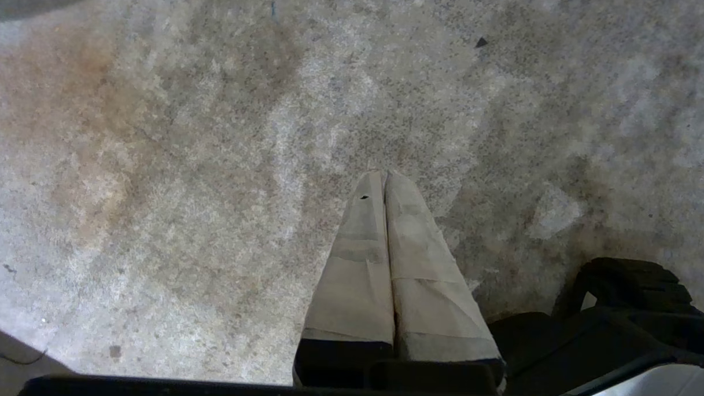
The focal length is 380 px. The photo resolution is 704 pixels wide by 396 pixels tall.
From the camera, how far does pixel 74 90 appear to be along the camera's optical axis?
466mm

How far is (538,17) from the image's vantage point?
0.439 metres

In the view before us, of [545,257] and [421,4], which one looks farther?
[545,257]

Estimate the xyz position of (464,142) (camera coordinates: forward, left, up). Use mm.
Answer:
(474, -141, 70)

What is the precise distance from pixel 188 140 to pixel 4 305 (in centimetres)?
38.6

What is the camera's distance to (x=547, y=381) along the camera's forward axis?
0.313m

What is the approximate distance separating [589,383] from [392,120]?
328 millimetres

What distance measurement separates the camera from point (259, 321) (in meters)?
0.538

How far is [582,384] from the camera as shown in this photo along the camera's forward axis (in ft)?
0.947

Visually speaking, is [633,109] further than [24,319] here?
No

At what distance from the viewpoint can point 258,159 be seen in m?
0.482

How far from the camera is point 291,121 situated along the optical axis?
1.544 feet

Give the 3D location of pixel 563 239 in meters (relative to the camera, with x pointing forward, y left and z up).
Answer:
(0.503, -0.283, -0.055)

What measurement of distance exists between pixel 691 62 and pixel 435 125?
307 mm

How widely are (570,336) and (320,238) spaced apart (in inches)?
11.94

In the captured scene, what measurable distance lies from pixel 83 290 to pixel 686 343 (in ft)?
2.325

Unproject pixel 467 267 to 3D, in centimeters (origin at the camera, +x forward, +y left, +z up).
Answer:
(51.4, -15.8, -9.5)

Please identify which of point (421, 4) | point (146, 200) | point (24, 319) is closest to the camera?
point (421, 4)

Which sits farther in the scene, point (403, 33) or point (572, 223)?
point (572, 223)

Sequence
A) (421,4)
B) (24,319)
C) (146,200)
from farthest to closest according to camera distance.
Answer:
1. (24,319)
2. (146,200)
3. (421,4)

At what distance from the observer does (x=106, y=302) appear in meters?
0.536

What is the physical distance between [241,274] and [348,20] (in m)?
0.359

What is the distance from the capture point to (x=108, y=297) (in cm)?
53.4
